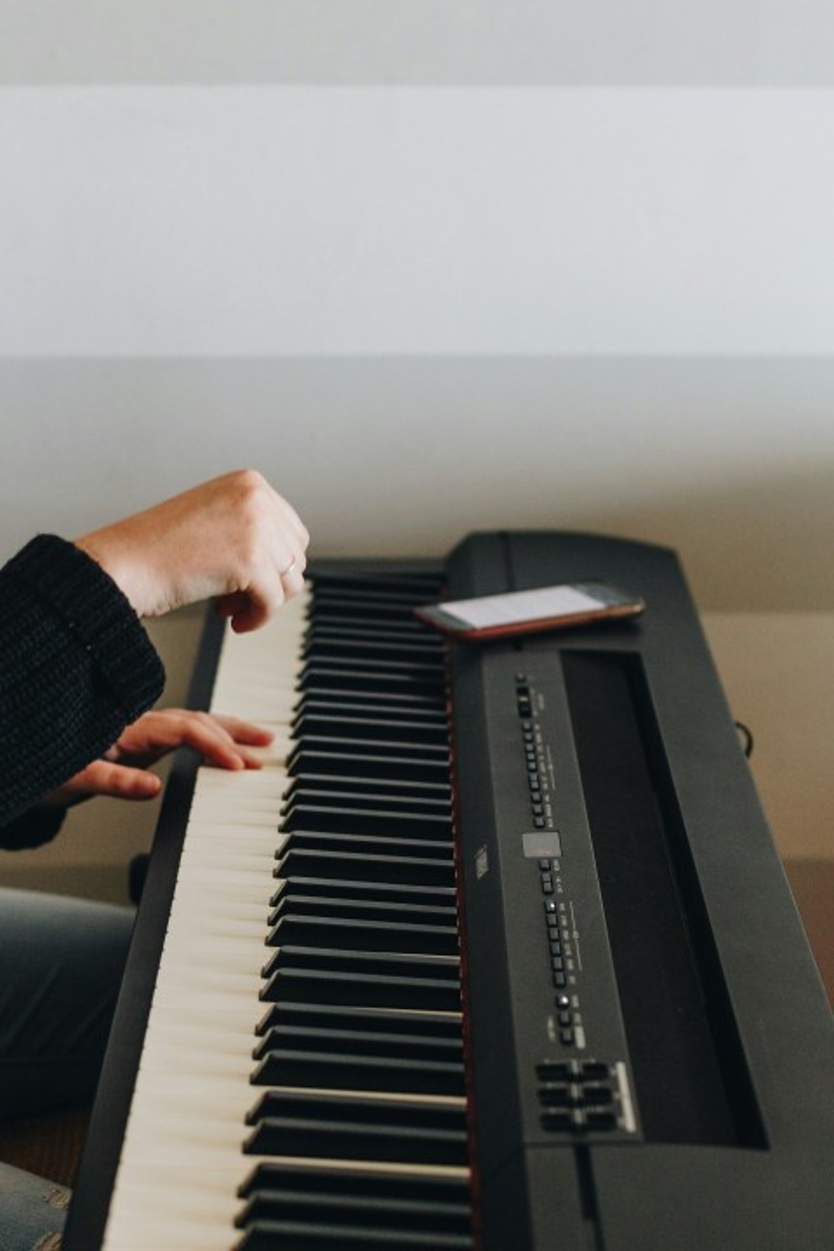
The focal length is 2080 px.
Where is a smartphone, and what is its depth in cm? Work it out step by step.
Position in the image: (530, 610)
Edges: (421, 619), (642, 600)
Apparent size = sqrt((642 - 421)^2 + (619 - 600)^2) = 222 px
Physical size: about 12.8 cm
Depth = focal length * physical size / apparent size = 2080 * 12.8 / 222 = 119.9 cm
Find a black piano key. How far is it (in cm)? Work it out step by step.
Position in the image: (357, 1198)
Edges: (238, 1191), (469, 1204)
Apparent size = sqrt((469 - 238)^2 + (1204 - 1191)^2) = 231 px
Physical size: about 9.8 cm
Depth = focal length * physical size / apparent size = 2080 * 9.8 / 231 = 88.2 cm
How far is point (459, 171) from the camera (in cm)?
128.6
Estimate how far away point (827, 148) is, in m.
1.289
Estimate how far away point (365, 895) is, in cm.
102.6
